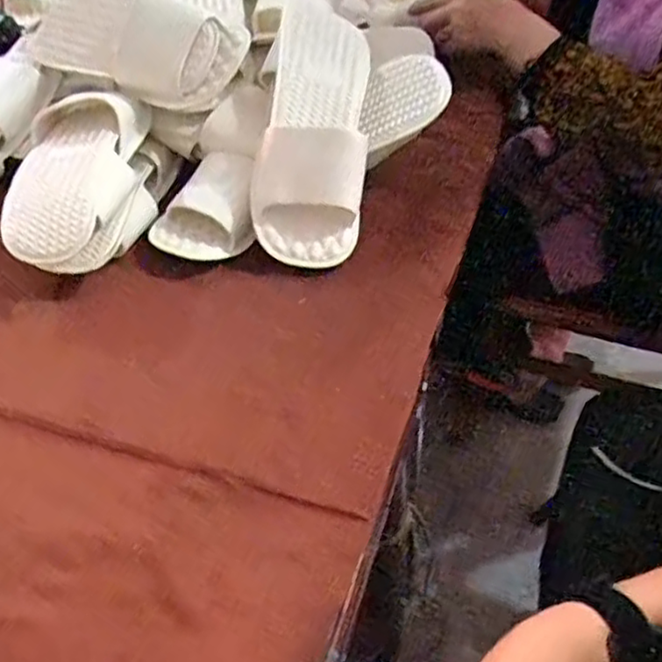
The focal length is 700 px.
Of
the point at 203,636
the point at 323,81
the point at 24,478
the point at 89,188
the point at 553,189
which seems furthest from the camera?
the point at 553,189

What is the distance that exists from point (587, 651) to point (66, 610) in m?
0.304

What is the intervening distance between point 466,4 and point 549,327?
1.829 feet

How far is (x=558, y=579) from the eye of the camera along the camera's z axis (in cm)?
91.5

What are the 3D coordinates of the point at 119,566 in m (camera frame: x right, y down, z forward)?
(-0.136, 0.152, 0.443)

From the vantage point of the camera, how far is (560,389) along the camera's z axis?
1.259 metres

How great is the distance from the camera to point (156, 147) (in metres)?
0.731

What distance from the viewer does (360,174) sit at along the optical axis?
63.9 centimetres

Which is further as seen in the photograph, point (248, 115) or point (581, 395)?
point (581, 395)

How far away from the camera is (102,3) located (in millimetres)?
702

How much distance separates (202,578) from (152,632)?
0.140ft

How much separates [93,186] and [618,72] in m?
0.567

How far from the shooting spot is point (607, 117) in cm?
81.7

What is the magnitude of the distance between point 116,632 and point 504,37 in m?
0.744

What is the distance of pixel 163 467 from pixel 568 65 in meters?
0.645

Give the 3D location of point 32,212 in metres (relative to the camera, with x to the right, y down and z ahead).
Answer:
(-0.259, -0.103, 0.597)

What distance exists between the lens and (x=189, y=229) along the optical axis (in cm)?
66.6

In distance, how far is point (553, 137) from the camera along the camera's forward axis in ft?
2.919

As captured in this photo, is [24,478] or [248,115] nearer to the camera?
[24,478]

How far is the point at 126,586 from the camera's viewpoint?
0.435m

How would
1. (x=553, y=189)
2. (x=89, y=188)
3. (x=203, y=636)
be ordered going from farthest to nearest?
(x=553, y=189) → (x=89, y=188) → (x=203, y=636)

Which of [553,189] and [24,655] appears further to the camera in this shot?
[553,189]

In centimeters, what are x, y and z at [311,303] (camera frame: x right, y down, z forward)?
(-1.8, -2.5, 64.4)
